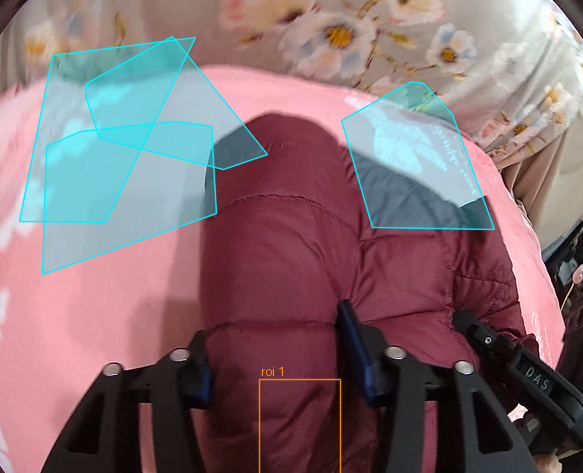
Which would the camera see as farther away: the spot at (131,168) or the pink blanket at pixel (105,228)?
the spot at (131,168)
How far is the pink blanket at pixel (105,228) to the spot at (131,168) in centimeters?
roughly 9.7 centimeters
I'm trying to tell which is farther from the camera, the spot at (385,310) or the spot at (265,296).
the spot at (385,310)
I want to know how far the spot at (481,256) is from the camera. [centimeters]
roughly 14.1 centimeters
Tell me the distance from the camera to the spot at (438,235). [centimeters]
roughly 15.3 centimeters
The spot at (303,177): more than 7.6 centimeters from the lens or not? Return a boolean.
true
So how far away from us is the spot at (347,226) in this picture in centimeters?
roughly 13.2 centimeters
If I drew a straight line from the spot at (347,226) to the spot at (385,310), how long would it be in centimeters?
roughly 5.2 centimeters
